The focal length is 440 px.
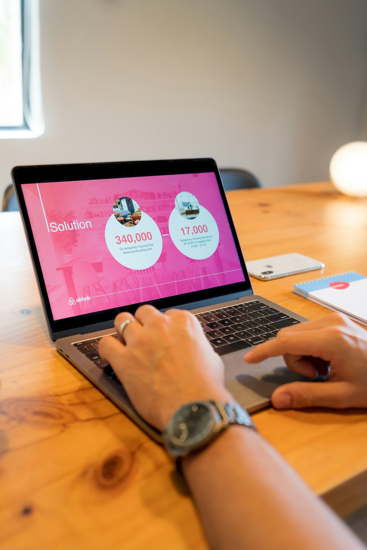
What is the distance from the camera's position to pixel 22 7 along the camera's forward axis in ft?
8.09

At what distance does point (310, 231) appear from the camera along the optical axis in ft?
4.33

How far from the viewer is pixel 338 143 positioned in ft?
13.7

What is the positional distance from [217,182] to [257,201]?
0.89m

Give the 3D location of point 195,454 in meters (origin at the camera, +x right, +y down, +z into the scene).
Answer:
(0.01, 0.16, 0.40)

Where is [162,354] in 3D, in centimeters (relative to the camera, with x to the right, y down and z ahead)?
(-2, 9, 48)

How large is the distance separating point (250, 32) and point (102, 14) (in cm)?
117

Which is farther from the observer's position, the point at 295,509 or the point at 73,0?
the point at 73,0

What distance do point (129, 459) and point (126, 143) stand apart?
2.82 m

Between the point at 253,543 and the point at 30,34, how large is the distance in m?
2.84

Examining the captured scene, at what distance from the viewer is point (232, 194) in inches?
69.1

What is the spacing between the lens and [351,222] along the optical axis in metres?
1.46

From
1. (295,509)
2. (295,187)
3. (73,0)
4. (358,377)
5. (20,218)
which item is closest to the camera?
(295,509)

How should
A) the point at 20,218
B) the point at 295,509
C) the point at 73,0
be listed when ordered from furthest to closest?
the point at 73,0, the point at 20,218, the point at 295,509

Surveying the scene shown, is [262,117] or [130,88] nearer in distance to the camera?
[130,88]

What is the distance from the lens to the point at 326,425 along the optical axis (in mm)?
491

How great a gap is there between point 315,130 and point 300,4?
3.28 ft

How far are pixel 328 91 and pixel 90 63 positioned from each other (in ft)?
7.21

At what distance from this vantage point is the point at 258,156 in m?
3.69

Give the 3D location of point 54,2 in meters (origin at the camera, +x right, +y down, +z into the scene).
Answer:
(-0.70, -1.49, 2.42)

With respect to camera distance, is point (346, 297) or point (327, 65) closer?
point (346, 297)

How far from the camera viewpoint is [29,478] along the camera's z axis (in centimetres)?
41

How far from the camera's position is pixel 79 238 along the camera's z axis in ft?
2.14
